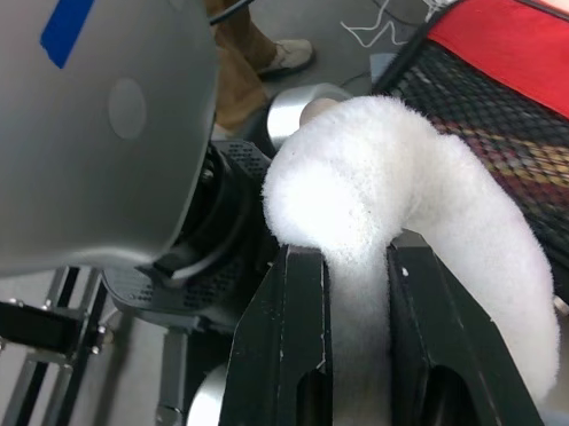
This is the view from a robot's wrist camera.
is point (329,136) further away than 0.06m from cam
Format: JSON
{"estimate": true}
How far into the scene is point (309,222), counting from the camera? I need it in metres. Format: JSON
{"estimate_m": 0.085}
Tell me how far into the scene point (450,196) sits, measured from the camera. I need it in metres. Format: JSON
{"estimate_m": 0.103}
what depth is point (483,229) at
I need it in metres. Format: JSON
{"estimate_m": 0.102}
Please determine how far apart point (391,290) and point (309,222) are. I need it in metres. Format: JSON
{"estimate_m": 0.019}
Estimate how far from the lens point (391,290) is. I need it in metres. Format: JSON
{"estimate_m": 0.082}
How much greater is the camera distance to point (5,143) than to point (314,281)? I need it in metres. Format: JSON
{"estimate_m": 0.045}
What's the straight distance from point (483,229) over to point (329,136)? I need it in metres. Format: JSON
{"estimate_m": 0.042}
